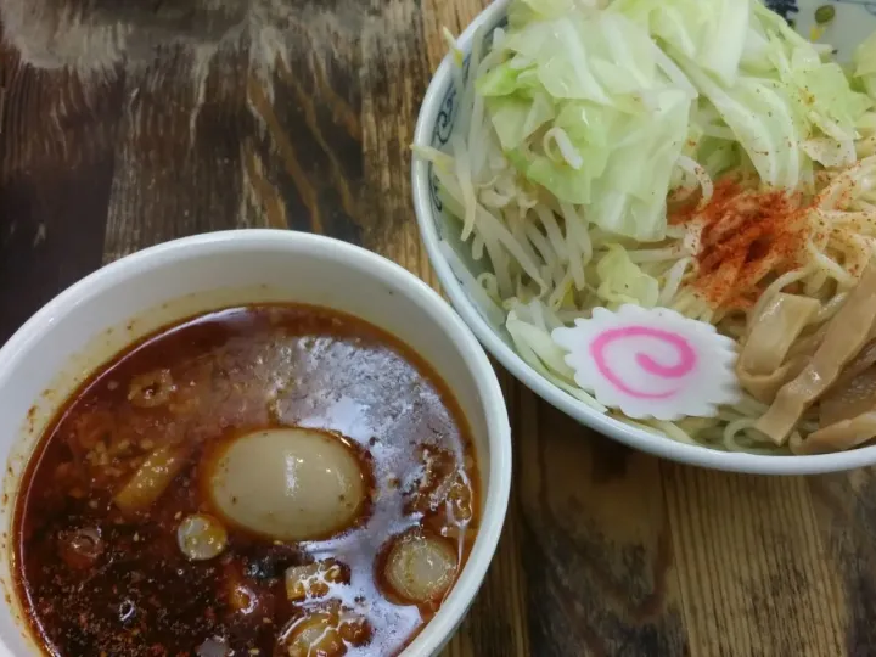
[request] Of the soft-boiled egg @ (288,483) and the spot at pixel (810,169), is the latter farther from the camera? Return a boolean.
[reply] True
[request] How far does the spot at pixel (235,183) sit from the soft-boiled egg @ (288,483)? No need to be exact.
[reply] 20 cm.
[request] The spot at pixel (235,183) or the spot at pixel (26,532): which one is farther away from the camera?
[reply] The spot at pixel (235,183).
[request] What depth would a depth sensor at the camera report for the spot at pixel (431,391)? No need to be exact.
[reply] 42 cm.
